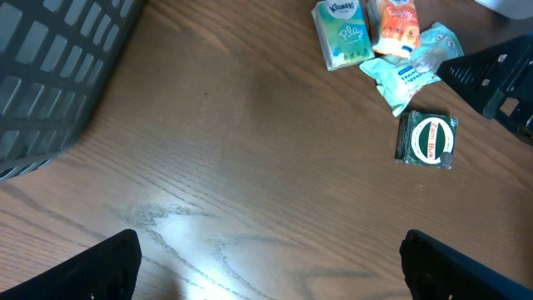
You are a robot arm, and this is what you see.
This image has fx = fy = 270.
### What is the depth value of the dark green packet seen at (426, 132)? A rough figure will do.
13 inches.

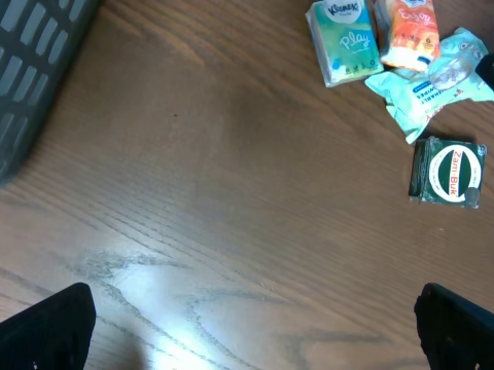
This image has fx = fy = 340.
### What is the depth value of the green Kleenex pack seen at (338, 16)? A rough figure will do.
12 inches.

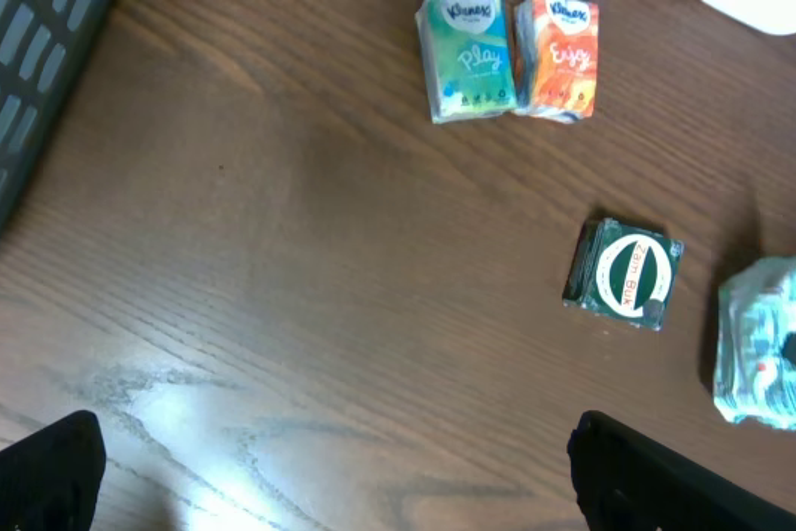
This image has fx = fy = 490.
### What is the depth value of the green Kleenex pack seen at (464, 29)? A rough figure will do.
12 inches.

